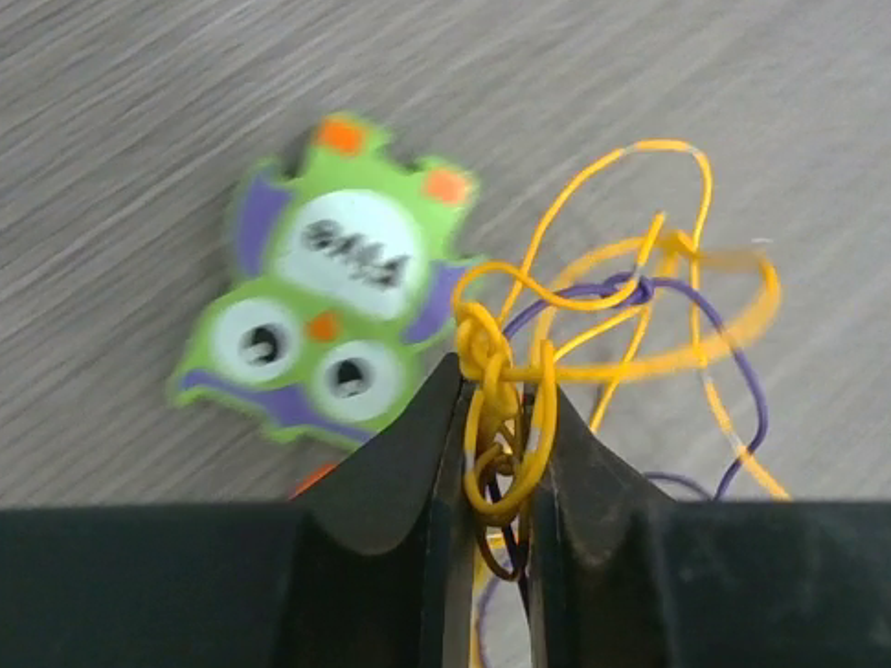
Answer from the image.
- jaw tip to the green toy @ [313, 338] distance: 2 inches
